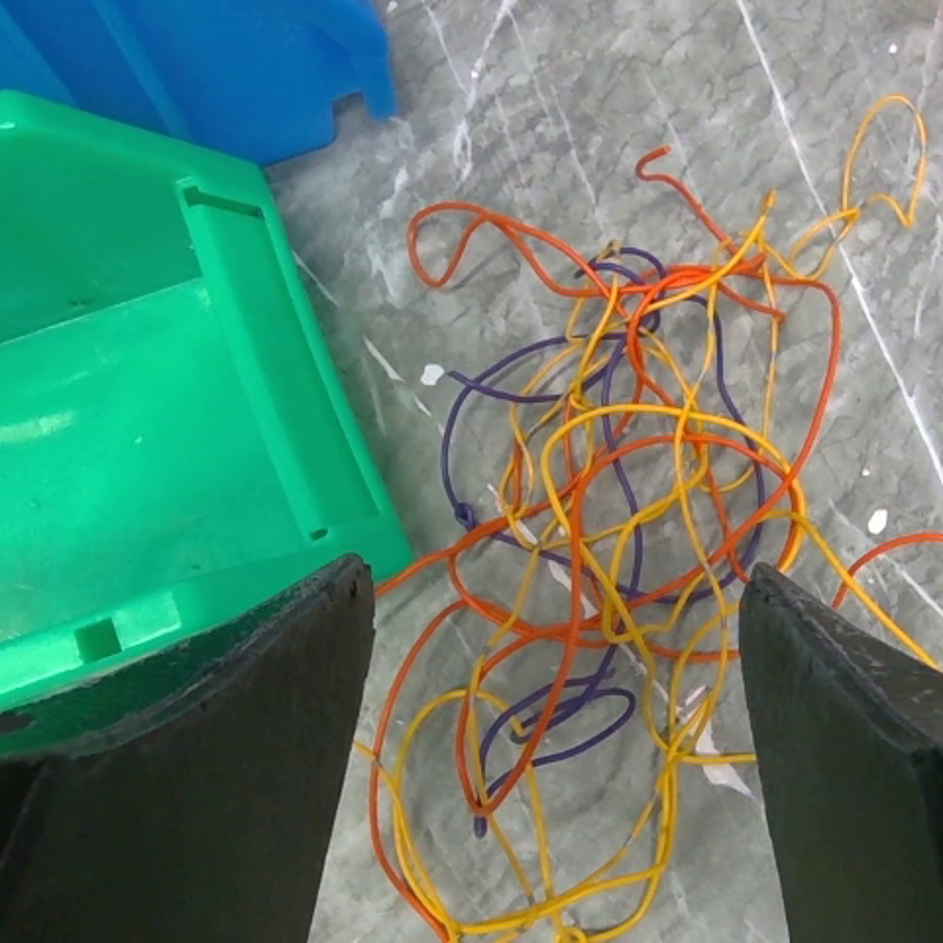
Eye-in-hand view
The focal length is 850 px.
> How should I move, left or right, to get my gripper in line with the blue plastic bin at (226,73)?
left
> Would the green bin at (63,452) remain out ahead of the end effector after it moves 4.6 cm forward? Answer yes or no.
Yes.
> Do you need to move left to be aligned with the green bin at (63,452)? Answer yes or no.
Yes.
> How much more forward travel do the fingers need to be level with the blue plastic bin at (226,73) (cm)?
13.1
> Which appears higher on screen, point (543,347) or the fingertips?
Point (543,347).
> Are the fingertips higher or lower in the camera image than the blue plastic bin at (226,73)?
Lower.
